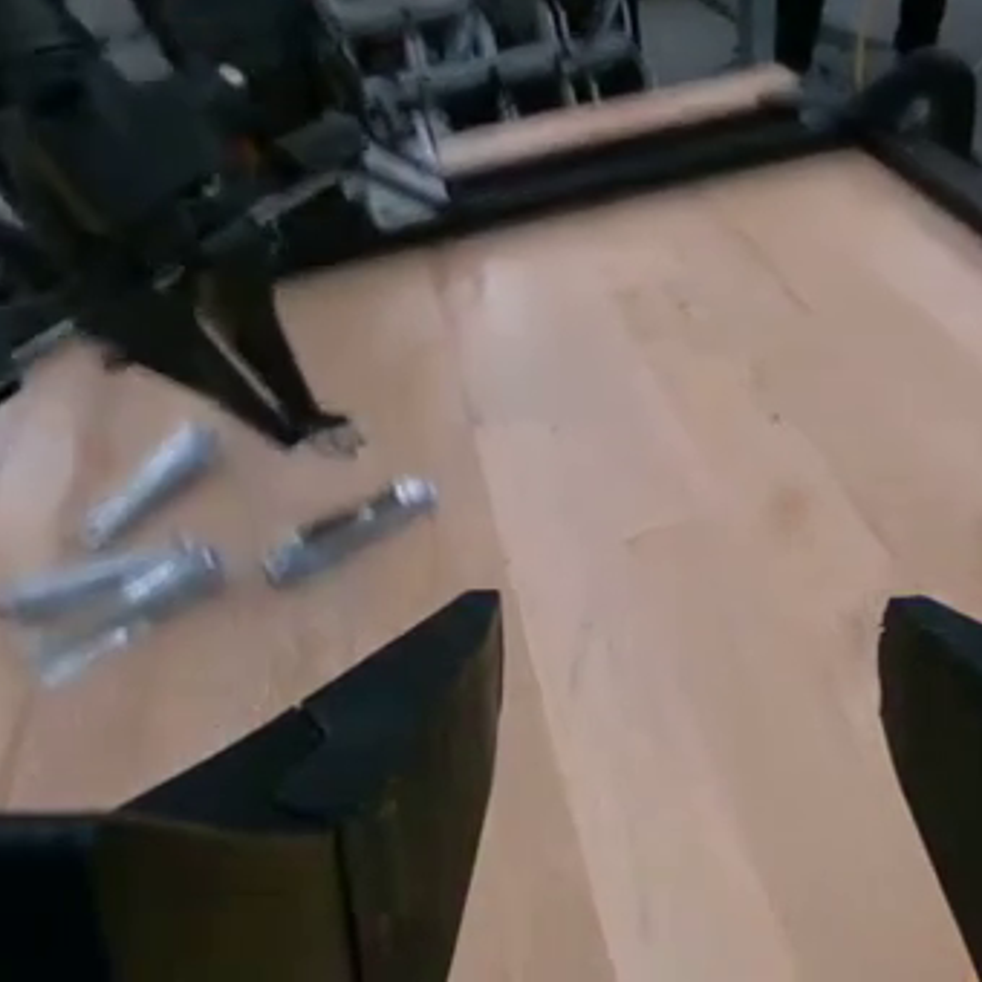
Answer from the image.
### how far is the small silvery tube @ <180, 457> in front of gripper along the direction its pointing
approximately 32.7 cm

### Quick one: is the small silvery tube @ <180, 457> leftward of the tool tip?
yes

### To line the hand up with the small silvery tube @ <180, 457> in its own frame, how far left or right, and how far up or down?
21.2 cm to the left, 9.9 cm down

